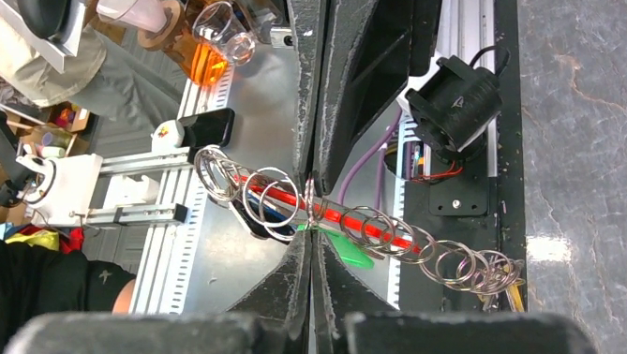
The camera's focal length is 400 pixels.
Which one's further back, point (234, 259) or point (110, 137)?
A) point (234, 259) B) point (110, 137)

B) point (110, 137)

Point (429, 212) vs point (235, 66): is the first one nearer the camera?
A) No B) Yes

B) Yes

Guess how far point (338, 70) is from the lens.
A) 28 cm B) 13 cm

B) 13 cm

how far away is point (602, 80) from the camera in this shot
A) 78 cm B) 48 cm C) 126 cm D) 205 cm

B) 48 cm

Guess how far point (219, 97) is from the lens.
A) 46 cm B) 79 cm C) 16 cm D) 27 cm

B) 79 cm

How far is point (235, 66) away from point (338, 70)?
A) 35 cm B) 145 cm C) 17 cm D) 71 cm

D) 71 cm

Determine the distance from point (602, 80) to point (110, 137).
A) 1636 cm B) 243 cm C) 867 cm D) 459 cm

B) 243 cm

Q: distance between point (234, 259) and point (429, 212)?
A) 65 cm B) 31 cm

B) 31 cm

